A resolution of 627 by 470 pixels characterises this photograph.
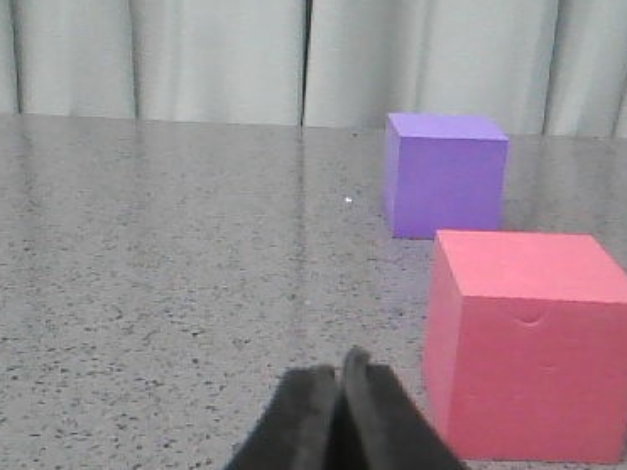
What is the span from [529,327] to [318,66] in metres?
0.477

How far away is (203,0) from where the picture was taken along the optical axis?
684 millimetres

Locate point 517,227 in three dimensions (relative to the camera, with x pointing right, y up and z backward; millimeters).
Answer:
(124, 5, -498)

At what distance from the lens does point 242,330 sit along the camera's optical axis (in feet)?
1.176

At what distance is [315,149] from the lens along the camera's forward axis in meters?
0.650

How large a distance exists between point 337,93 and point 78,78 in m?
0.217

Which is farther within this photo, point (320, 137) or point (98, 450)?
point (320, 137)

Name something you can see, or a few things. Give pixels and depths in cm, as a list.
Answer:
- purple cube (445, 176): 45.7 cm
- pinkish-red cube (533, 347): 26.2 cm

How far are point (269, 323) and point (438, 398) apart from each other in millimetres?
97

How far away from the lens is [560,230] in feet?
1.622

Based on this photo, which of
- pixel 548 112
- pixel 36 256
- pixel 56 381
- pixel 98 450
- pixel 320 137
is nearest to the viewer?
pixel 98 450

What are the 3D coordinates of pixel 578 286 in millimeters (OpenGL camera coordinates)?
(86, -17, -266)

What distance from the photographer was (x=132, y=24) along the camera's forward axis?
692 millimetres

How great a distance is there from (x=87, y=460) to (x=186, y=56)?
0.486 meters

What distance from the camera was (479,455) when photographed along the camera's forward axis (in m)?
0.278

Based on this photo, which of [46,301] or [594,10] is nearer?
[46,301]

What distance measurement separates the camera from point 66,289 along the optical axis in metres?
0.391

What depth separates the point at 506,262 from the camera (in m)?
0.282
